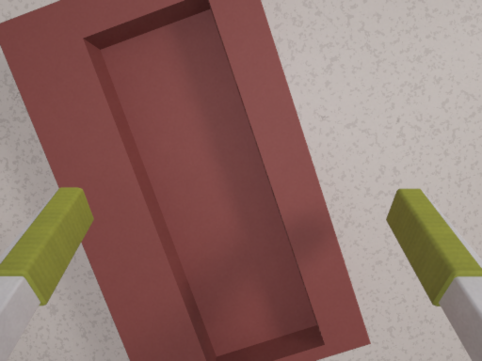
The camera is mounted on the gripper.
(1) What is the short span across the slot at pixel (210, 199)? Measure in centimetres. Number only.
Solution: 4.5
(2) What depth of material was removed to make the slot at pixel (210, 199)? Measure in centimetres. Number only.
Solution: 1.3
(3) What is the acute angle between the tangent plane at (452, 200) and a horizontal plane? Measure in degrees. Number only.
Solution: 0
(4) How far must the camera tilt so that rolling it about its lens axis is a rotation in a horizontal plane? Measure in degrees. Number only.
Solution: 6
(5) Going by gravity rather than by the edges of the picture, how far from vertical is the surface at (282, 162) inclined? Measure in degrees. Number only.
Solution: 90
